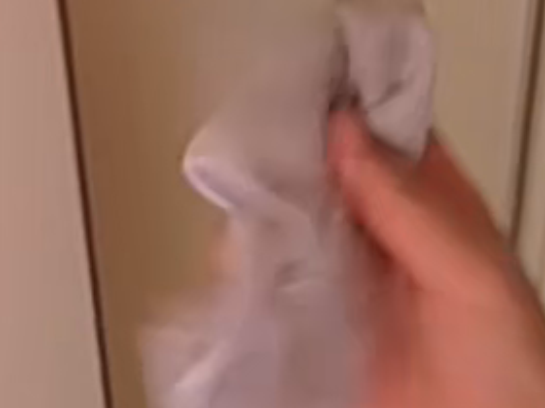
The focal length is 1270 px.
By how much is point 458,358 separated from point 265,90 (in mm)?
96

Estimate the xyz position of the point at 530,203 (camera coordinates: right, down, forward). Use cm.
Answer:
(33.7, 0.0, 170.5)

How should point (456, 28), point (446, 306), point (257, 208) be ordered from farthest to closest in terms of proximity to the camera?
point (456, 28)
point (446, 306)
point (257, 208)

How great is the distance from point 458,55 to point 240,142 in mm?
1328

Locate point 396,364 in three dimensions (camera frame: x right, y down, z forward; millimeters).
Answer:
(37, 48, 383)

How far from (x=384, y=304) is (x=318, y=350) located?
0.058 meters

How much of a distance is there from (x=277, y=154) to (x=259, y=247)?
2.5cm

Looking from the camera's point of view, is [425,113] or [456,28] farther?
[456,28]

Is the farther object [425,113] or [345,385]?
[425,113]

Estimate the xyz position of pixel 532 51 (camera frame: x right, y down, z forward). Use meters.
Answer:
(0.314, -0.185, 1.585)

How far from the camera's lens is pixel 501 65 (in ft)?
5.261

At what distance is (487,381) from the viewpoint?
0.366m

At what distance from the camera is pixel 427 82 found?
35.9cm

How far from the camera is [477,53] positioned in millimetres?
1607

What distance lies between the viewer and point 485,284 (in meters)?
0.357

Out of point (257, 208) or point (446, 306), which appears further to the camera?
point (446, 306)

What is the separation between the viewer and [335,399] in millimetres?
330

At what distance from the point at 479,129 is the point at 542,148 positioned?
86 millimetres

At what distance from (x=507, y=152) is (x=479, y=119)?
59mm

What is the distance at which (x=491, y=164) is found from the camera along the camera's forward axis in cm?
166.0

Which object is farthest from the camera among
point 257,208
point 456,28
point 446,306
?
point 456,28

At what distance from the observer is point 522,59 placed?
62.86 inches

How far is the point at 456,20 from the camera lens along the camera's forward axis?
159.9 cm
